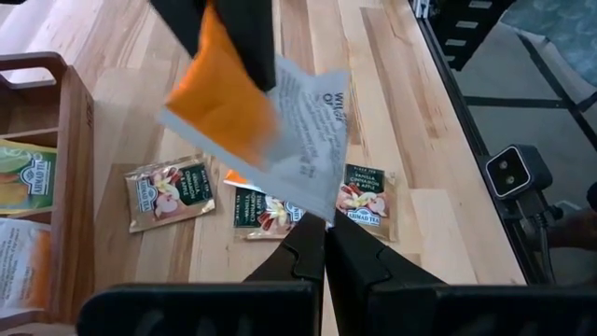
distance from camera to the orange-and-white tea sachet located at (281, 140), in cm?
Its depth is about 7.7 cm.
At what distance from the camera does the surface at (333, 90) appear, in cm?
Roughly 10.8 cm.
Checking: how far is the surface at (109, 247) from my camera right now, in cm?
The surface at (109, 247) sits about 26.1 cm away.
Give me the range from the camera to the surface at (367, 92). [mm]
397 mm, roughly.
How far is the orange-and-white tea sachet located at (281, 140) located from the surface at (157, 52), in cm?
Estimated: 38.9 cm.
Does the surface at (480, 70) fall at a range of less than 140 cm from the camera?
No
